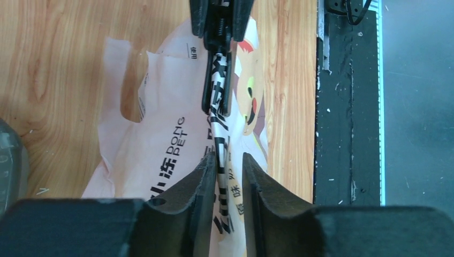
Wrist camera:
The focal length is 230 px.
<question>How far off are the gripper fingertips from the bag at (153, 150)?</question>
<answer>0.067 metres in a straight line.</answer>
